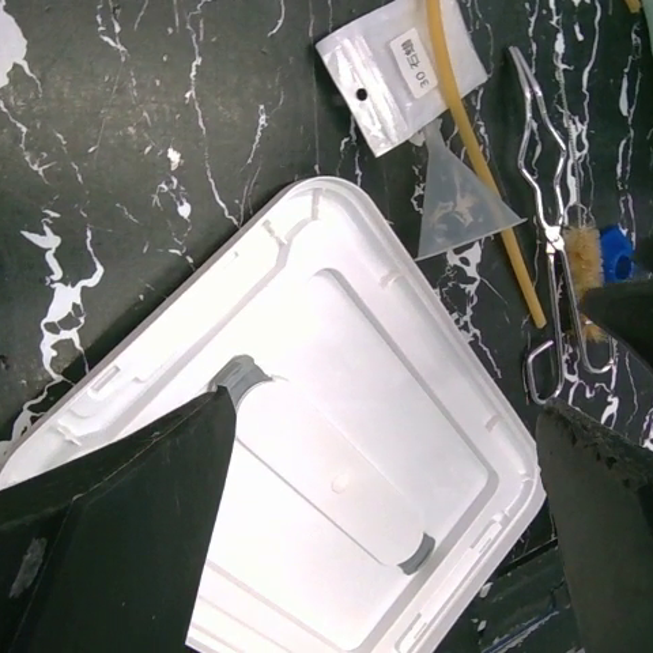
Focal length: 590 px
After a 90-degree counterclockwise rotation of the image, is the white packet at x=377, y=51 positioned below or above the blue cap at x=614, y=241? below
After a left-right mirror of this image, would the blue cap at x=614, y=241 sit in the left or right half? left
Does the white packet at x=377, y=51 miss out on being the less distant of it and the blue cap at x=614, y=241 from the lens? no
